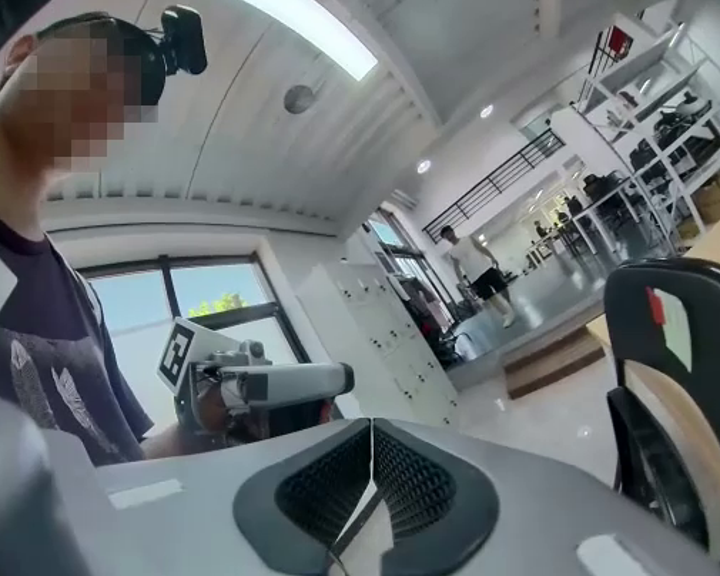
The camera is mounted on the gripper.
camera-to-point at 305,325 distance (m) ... 1.90
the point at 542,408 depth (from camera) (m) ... 1.12
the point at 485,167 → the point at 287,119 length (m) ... 7.40
